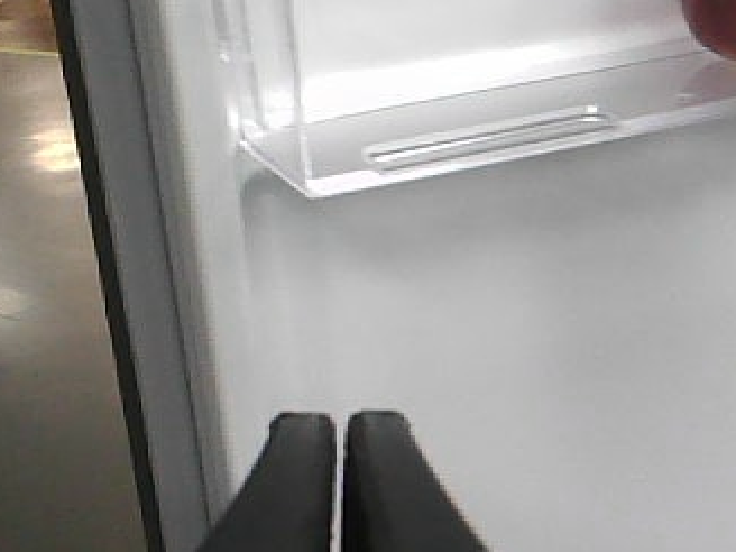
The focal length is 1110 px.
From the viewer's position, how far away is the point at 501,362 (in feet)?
1.657

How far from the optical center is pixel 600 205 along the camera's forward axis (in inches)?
18.97

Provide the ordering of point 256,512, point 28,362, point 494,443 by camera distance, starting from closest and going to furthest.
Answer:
point 256,512
point 494,443
point 28,362

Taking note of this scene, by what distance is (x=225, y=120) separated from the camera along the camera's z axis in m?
0.404

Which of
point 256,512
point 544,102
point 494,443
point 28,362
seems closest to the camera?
point 256,512

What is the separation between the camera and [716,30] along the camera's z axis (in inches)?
15.65

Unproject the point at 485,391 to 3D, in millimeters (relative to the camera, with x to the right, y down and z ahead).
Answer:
(53, 52, 510)

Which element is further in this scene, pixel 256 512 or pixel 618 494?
pixel 618 494

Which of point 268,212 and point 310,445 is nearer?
point 310,445

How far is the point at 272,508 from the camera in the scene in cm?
9.5

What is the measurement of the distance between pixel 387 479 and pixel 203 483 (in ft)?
1.229

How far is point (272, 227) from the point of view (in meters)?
0.453

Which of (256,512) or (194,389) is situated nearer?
(256,512)

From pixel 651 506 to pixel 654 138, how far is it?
0.190 m

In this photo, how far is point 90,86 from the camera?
0.392 meters

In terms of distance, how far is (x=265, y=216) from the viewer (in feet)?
1.476

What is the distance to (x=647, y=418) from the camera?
1.749 feet

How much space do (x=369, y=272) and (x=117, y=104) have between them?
0.134 meters

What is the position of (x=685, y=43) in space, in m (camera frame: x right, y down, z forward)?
(0.121, -0.089, 0.424)

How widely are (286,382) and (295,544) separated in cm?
39.7

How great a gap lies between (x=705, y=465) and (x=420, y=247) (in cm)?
18.9

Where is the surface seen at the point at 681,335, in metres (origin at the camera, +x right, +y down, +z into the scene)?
(0.143, 0.027, 0.518)

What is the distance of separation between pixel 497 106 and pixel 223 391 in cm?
15.7
